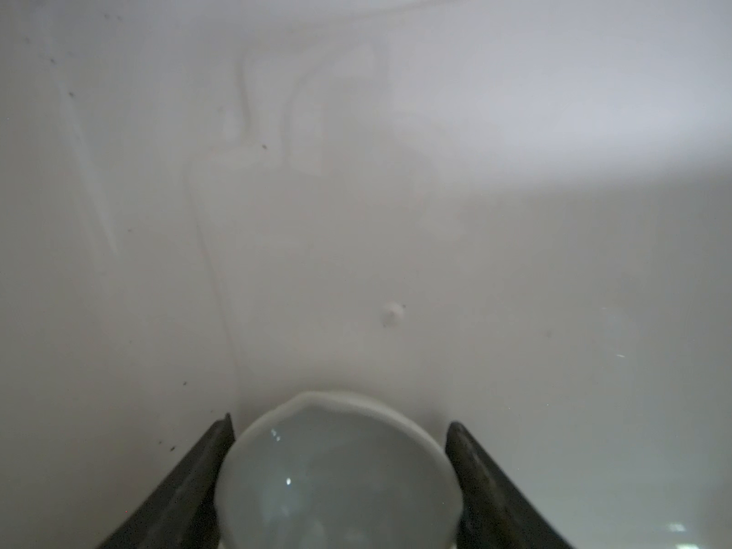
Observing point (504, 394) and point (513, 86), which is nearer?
point (513, 86)

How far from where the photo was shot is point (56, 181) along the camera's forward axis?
0.244 ft

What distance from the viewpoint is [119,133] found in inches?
2.79

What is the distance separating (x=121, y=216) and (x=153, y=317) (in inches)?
1.14

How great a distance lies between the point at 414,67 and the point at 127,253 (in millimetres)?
88

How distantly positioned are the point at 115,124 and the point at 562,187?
0.109 m

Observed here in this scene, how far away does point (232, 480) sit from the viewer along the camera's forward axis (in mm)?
73

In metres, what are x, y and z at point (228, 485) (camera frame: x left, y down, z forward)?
(0.034, 0.048, 0.073)

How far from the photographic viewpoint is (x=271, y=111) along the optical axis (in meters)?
0.070

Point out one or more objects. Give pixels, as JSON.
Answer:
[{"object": "small white round dish", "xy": [336, 479]}]

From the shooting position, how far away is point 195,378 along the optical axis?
0.313ft

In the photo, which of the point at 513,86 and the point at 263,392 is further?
the point at 263,392

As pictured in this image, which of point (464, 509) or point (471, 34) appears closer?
point (471, 34)

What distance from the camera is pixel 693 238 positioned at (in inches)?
3.20

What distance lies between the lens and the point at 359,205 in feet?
0.256

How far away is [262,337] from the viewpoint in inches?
3.56

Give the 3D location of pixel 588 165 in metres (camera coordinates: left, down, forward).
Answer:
(-0.051, -0.024, 0.075)
